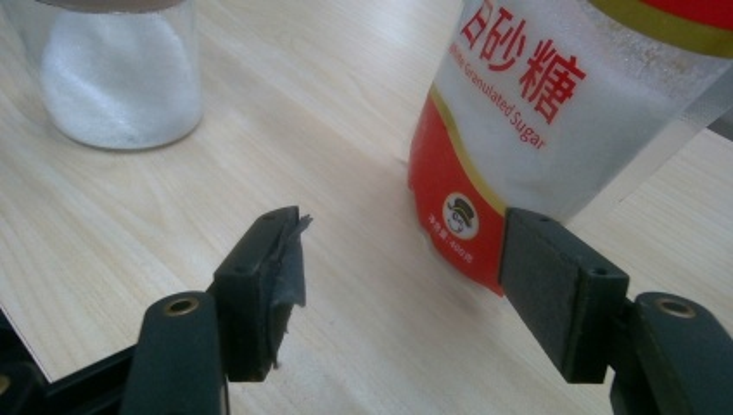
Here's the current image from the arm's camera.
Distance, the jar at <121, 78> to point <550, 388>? 9.7 inches
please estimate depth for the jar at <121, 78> 6.9 inches
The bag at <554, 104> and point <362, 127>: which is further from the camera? point <362, 127>
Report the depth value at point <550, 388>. 6.7 inches
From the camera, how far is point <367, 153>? 9.8 inches
